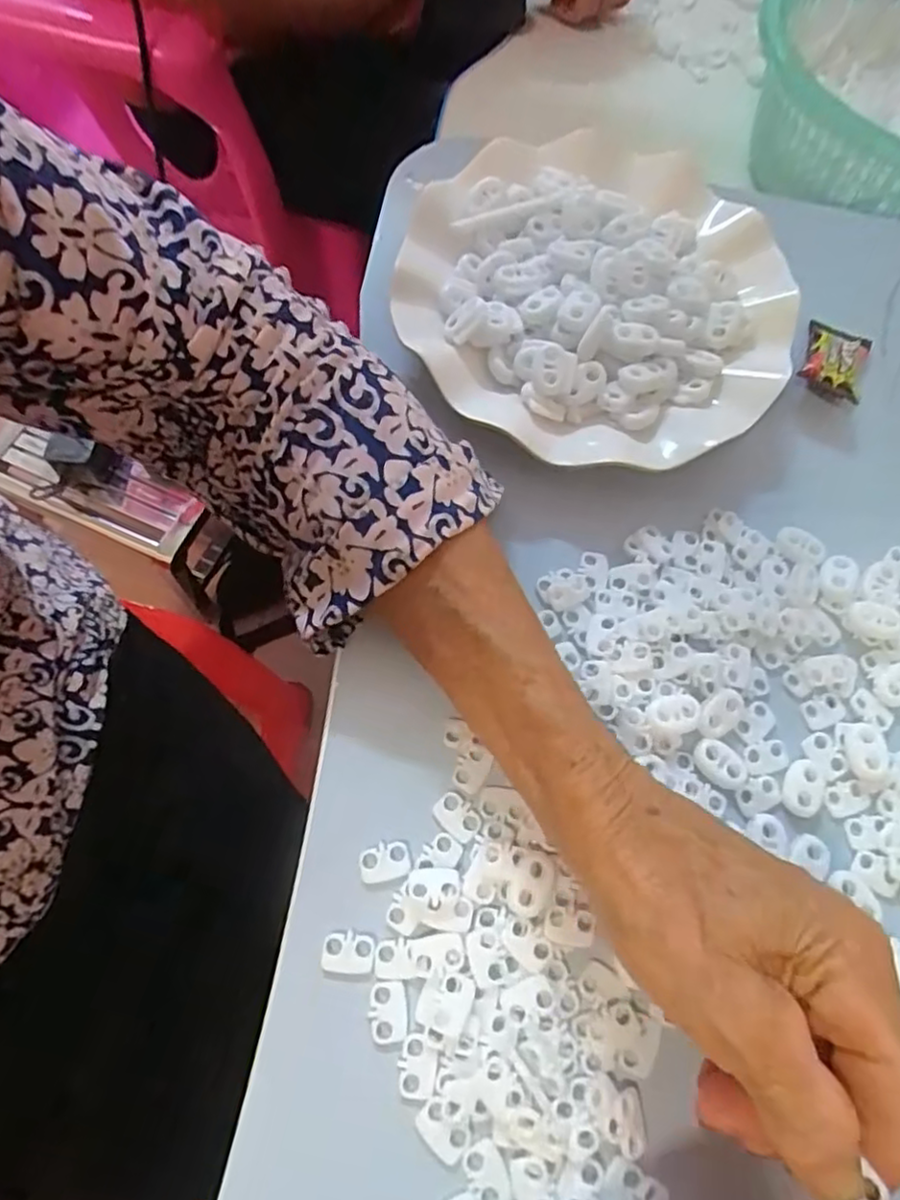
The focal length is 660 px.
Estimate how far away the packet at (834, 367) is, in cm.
32.6
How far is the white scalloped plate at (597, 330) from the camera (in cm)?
31.8
